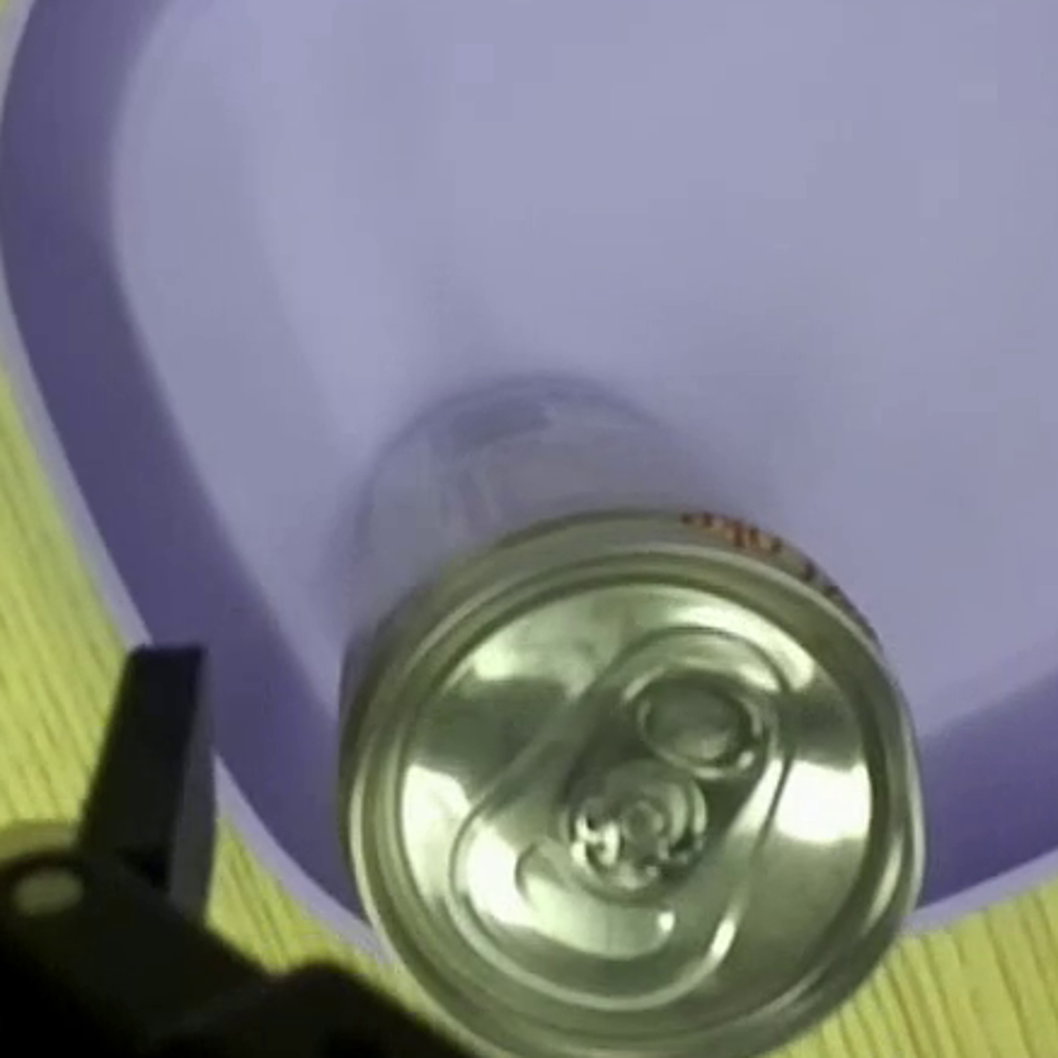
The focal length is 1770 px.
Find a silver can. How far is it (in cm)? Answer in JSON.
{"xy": [623, 717], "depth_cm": 16.5}
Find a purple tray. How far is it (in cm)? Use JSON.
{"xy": [720, 35], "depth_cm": 26.0}
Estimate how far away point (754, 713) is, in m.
0.164
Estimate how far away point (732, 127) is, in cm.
26.2
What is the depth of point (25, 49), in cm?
24.2
